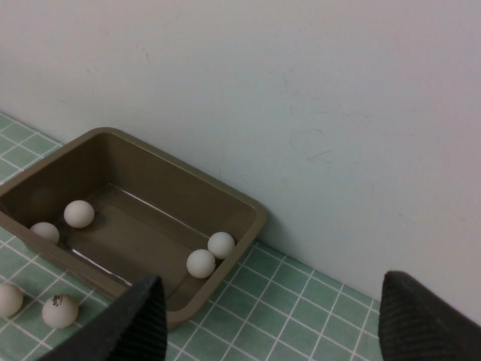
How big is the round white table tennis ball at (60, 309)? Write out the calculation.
Physical span ≈ 3.8 cm
Edges: (60, 295), (60, 328)
Span in pixels = 328 − 295 = 33 px
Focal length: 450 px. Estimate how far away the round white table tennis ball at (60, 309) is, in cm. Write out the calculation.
Depth = focal length × physical span ÷ span in pixels = 450 × 3.8 ÷ 33 = 51.8 cm
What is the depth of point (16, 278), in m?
0.583
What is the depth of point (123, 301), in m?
0.099
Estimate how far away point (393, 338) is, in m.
0.109
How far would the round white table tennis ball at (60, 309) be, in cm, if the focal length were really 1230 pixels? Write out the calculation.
Depth = focal length × physical span ÷ span in pixels = 1230 × 3.8 ÷ 33 = 141.6 cm
